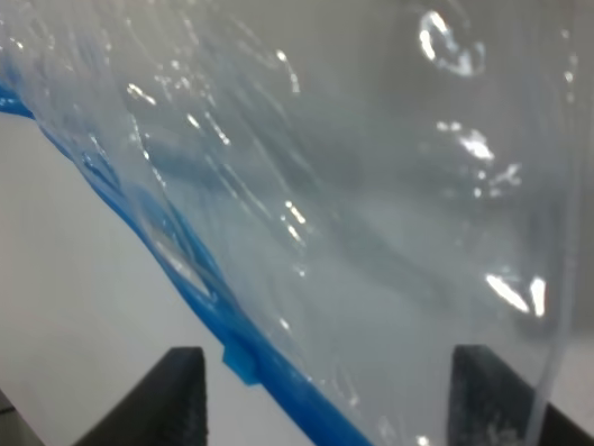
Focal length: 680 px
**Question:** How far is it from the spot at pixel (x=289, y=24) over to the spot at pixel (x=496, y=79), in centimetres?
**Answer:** 5.7 cm

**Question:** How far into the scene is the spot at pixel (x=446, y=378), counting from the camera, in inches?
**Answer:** 6.5 in

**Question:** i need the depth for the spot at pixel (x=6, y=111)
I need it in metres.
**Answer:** 0.307 m

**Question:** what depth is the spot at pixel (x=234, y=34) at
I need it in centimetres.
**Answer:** 18.0 cm

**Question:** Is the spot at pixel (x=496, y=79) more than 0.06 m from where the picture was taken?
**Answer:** yes

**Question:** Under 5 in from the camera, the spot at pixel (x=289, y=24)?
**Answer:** no

